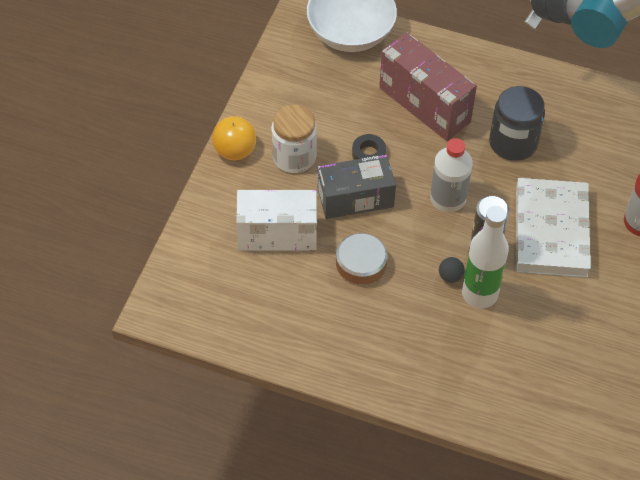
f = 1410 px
how far away is the jar located at [294, 139] from the camera in this shot
Options: 7.8 feet | 11.8 feet
=> 7.8 feet
Distance between the surface at [407, 1] and the box located at [427, 86] please
Options: 3.7 feet | 13.6 feet | 7.1 feet | 1.9 feet
=> 3.7 feet
How far away from the viewer does the ball located at [451, 270] sit?
Options: 7.6 feet | 11.5 feet
=> 7.6 feet
What distance is the book located at [552, 227] from the camera at?
Options: 3.3 feet | 11.9 feet | 7.8 feet | 5.1 feet
=> 7.8 feet
At what distance from the camera does the box located at [427, 86] appear?
Options: 8.0 feet | 4.8 feet | 13.2 feet | 22.0 feet
=> 8.0 feet
